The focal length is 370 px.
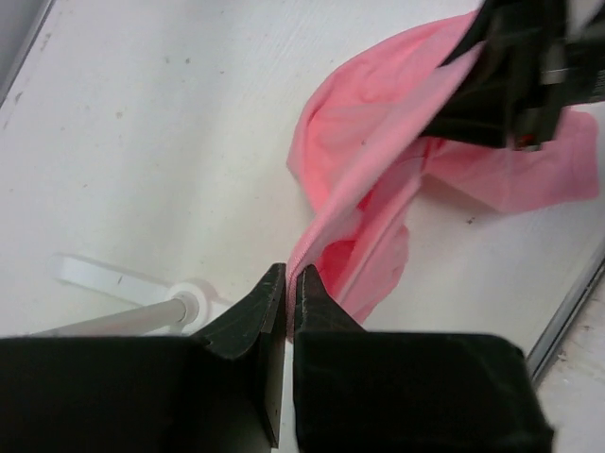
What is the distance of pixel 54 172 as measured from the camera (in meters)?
0.469

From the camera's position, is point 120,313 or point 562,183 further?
point 562,183

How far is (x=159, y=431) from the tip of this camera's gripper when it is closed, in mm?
112

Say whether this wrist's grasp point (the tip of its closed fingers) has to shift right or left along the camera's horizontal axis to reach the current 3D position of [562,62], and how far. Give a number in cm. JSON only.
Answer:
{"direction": "right", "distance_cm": 12.1}

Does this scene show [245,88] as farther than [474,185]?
Yes

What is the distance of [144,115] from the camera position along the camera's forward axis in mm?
448

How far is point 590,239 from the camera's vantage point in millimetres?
356

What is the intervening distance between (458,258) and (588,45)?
0.242m

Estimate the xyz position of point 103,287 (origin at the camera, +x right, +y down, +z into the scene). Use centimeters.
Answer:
(-23.3, 7.0, 43.1)

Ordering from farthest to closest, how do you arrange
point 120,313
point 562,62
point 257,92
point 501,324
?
1. point 257,92
2. point 501,324
3. point 120,313
4. point 562,62

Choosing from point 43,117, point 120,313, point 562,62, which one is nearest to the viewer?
point 562,62

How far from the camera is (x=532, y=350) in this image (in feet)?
1.189

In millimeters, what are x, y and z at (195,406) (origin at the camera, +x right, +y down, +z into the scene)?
(-14, 24, 49)

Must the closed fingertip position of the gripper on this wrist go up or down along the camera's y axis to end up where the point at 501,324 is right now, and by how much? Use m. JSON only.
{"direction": "down", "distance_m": 0.081}

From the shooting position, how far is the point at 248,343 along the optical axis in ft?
0.240

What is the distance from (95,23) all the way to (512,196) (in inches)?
20.79

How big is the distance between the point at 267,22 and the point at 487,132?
300mm

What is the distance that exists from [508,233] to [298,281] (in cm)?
32.4

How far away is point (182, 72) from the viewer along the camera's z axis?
44.1 centimetres

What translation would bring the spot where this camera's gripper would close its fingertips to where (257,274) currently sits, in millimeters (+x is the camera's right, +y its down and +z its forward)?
(-45, 35, 266)

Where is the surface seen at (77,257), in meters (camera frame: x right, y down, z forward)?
(-0.275, 0.036, 0.449)

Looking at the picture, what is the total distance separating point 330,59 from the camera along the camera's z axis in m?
0.408

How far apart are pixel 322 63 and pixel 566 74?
28.7 cm

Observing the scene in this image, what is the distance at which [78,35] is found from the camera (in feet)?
1.538

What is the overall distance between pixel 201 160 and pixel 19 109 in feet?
0.879

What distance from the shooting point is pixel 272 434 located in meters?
0.108

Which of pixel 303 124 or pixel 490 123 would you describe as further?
pixel 303 124
